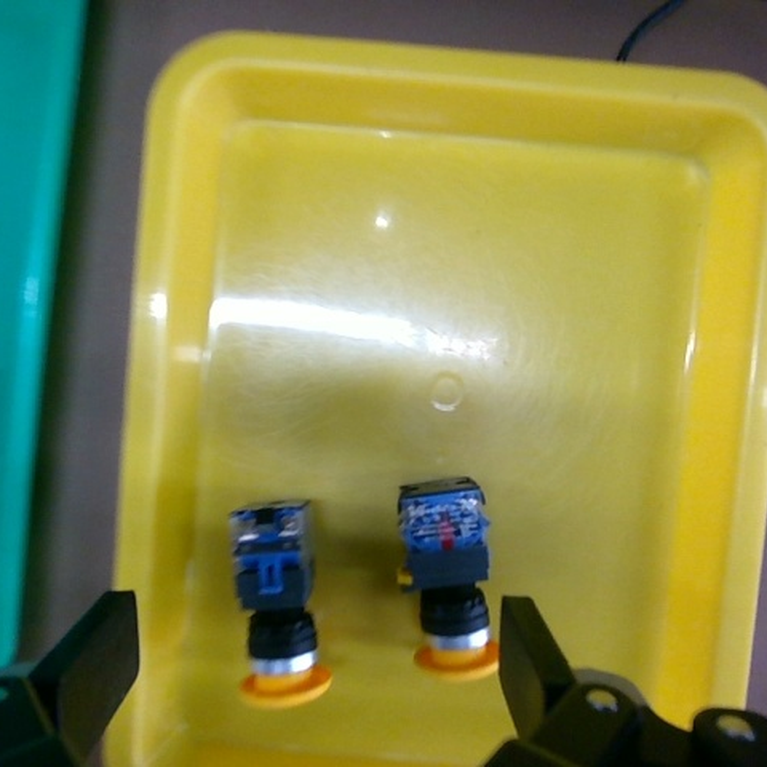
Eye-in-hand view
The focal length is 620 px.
fingertip distance (the yellow tray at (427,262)) (m)	0.164
